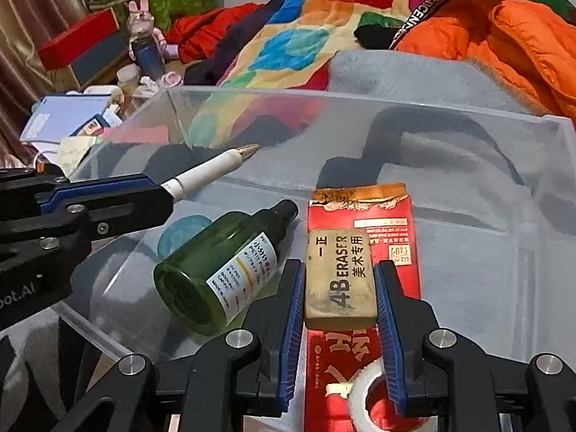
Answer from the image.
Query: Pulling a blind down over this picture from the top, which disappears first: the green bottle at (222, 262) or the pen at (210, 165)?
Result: the pen
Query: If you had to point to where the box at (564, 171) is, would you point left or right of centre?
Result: right
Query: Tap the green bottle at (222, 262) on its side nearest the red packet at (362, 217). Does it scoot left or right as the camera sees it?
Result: left
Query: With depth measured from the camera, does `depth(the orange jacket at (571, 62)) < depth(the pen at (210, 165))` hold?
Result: no
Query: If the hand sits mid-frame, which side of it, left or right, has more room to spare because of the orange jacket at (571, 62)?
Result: left
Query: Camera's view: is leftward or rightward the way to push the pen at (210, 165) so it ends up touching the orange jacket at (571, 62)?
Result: rightward
